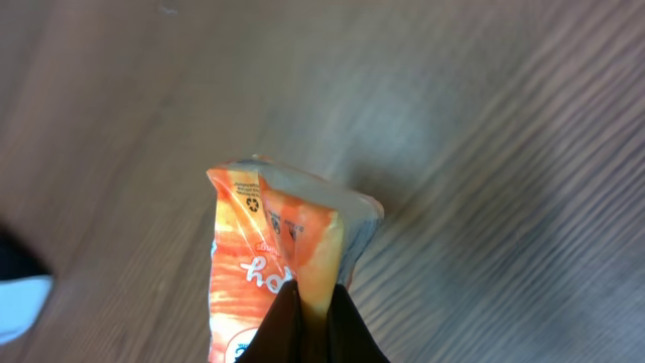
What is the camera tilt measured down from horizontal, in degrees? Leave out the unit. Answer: 73
